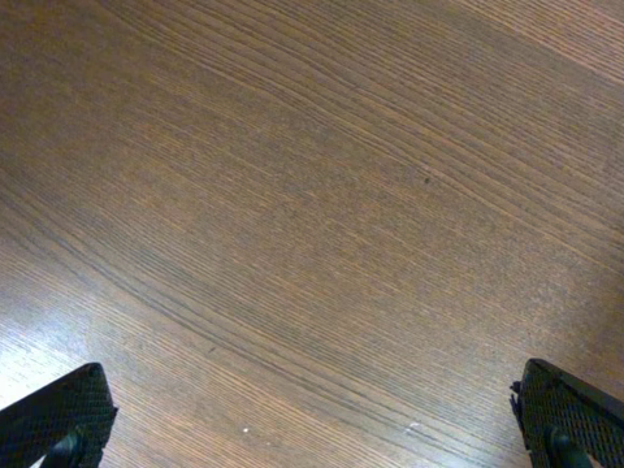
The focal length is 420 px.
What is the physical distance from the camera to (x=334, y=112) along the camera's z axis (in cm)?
27.6

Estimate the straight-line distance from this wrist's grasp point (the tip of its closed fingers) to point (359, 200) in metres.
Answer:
0.192

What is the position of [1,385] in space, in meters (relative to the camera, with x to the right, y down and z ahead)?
(-0.224, 0.110, 0.305)

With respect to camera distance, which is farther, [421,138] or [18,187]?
[18,187]

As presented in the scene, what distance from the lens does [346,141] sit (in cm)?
27.6

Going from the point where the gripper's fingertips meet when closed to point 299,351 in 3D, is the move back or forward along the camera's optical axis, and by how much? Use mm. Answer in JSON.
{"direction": "forward", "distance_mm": 188}

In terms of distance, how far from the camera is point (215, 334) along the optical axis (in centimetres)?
28.8

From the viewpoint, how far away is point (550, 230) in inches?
10.46

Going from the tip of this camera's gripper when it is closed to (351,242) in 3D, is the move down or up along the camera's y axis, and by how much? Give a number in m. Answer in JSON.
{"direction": "up", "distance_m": 0.028}

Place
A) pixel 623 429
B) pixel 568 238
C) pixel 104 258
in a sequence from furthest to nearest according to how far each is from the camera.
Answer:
pixel 104 258 > pixel 568 238 > pixel 623 429

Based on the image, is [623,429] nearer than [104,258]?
Yes

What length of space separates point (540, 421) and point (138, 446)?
292mm

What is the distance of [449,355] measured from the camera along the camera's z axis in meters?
0.274

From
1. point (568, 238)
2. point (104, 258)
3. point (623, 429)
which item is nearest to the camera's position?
point (623, 429)

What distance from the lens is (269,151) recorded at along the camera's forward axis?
28.1cm

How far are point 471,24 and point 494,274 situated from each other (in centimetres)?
16.1

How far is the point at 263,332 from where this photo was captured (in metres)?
0.285

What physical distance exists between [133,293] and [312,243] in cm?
13.0

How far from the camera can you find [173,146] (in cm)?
28.7

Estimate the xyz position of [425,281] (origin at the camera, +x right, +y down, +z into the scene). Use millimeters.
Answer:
(74, 31, 274)

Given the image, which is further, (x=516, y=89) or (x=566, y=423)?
(x=516, y=89)

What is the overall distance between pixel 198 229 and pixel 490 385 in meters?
0.219

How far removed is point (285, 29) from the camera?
278 millimetres

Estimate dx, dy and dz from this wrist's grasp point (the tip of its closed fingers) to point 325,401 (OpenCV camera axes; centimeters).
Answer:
(0.9, 7.8, 18.8)

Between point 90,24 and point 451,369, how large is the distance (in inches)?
13.31

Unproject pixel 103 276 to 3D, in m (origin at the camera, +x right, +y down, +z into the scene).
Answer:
(-0.145, 0.030, 0.295)

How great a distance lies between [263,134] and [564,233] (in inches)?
8.07
